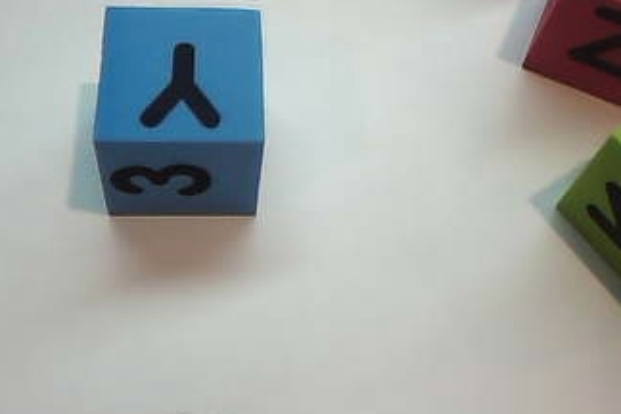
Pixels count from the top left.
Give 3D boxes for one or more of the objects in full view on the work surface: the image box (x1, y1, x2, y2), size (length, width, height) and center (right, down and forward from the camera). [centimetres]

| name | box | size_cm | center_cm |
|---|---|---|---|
| blue letter cube | [94, 8, 264, 215] | [5.1, 4.9, 5.1] | [-4.2, -2.8, 28.3] |

